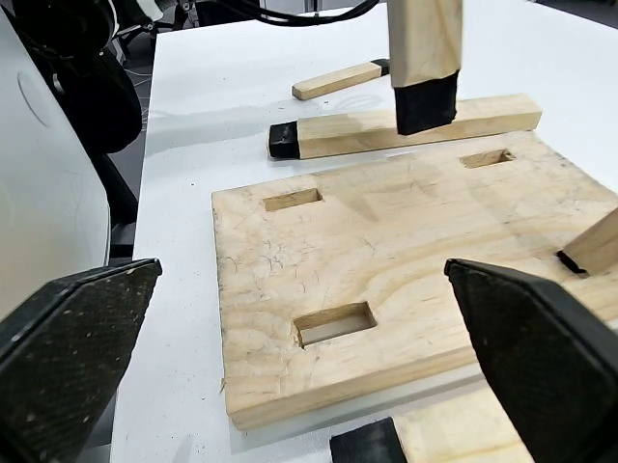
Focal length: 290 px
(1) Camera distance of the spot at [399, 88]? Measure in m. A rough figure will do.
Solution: ~0.20 metres.
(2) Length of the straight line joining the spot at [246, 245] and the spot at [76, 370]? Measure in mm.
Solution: ~107 millimetres.
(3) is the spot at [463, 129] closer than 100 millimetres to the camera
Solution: No.
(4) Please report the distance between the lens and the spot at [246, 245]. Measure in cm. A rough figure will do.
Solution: ~17 centimetres.
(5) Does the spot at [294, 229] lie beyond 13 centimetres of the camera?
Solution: Yes.
